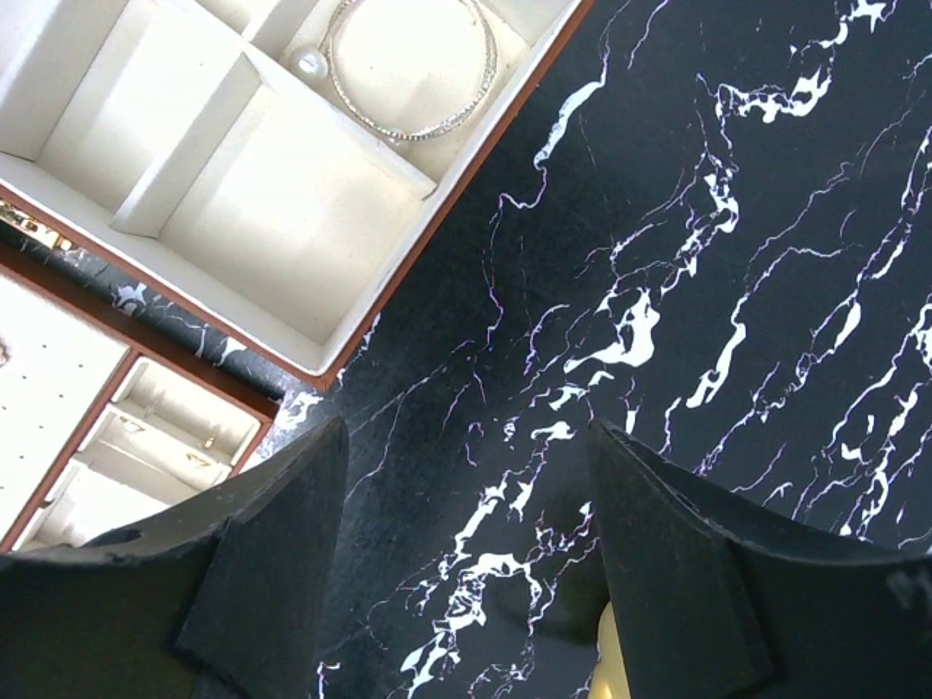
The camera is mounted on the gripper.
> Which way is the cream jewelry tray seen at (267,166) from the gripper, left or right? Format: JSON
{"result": "left"}
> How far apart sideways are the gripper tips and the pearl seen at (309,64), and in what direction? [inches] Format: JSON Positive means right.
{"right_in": -2.4}
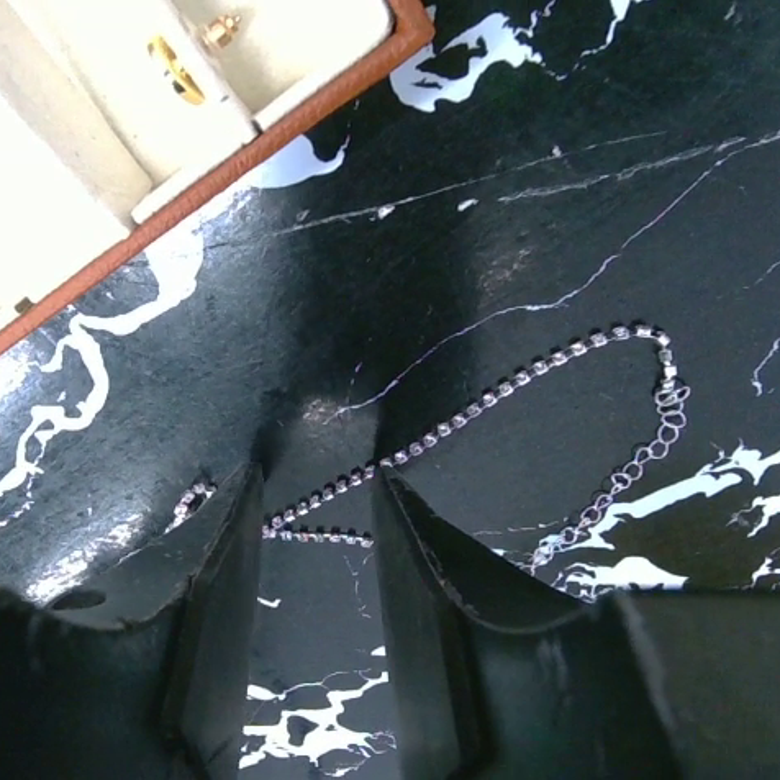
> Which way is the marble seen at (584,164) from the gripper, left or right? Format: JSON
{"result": "right"}
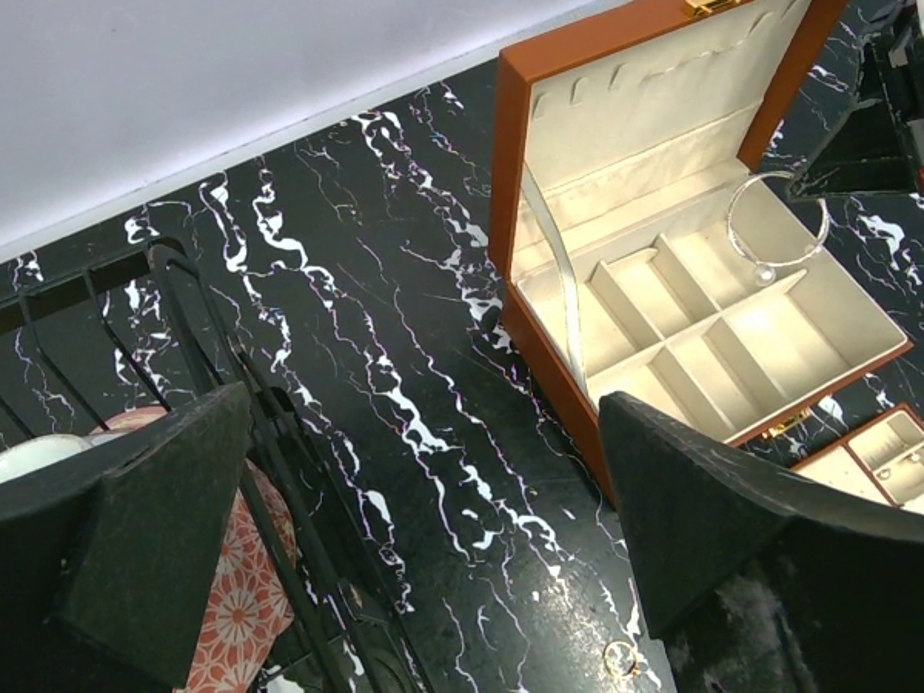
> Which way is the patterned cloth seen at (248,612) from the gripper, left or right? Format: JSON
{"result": "left"}
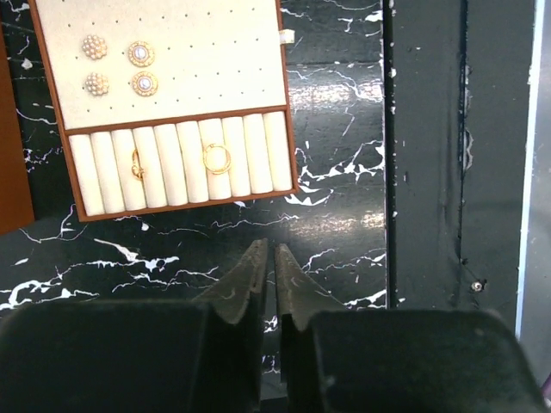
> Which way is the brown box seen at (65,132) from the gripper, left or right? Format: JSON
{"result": "left"}
